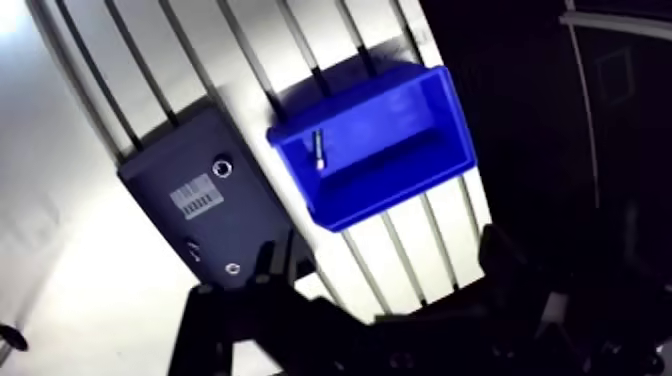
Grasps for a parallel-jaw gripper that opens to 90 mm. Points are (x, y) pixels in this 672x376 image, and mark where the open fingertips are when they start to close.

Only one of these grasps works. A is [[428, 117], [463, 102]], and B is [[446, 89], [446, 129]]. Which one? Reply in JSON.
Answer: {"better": "A", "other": "too_narrow"}

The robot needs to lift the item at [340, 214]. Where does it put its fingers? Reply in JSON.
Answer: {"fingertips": [[333, 83], [355, 121]]}

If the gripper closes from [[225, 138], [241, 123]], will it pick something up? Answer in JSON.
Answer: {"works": true}

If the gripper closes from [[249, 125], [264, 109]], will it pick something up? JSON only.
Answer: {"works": false, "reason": "misses"}

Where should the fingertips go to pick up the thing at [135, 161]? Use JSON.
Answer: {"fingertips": [[155, 122], [173, 163]]}

